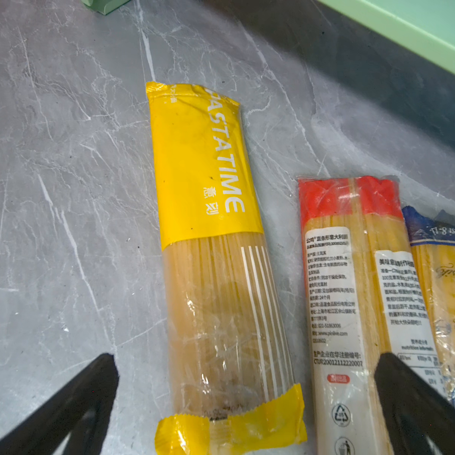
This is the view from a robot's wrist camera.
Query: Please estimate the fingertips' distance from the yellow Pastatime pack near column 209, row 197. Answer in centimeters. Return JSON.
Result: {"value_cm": 12.3}
